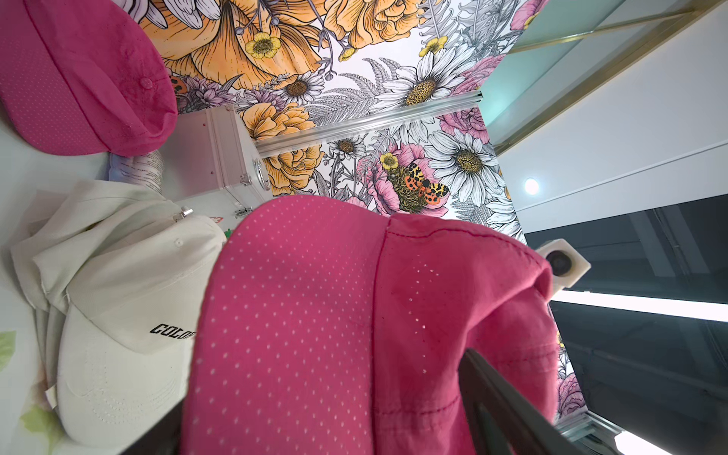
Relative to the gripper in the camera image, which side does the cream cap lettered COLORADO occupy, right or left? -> Left.
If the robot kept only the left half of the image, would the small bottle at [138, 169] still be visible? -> Yes.
